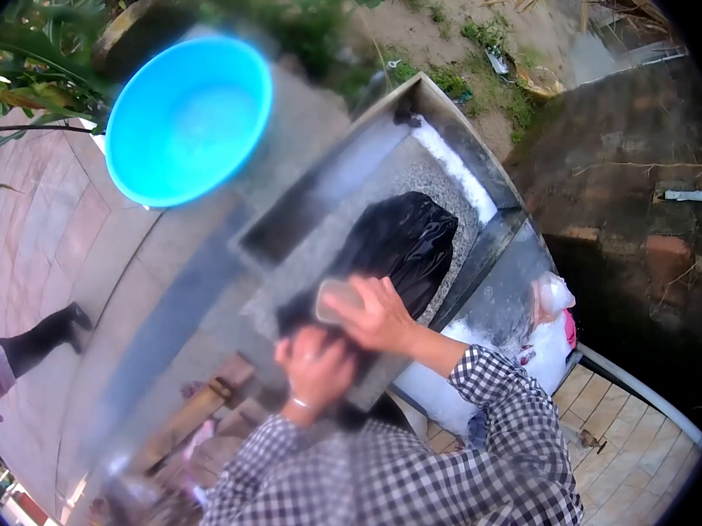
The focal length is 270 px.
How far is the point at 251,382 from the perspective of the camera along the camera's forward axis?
1.185 m

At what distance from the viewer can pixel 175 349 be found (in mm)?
1121

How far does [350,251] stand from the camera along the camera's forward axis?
17.94 inches

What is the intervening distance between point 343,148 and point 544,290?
0.630m

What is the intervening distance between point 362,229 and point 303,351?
233 mm

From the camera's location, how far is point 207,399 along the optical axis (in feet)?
3.621

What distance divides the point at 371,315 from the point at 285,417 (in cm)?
21.1

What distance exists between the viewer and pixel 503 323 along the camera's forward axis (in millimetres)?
580

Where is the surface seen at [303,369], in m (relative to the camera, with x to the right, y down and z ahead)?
(-0.071, 0.164, 0.386)

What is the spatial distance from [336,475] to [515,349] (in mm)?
589

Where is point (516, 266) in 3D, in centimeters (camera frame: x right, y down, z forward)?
(40.1, 0.8, 56.7)

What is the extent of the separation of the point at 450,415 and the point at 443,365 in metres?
0.301

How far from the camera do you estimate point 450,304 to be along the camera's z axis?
1.812ft

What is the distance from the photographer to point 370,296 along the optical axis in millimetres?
399

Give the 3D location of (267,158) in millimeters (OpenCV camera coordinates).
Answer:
(-184, -234, 553)

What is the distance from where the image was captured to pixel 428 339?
0.384 meters

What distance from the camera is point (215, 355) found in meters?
1.132
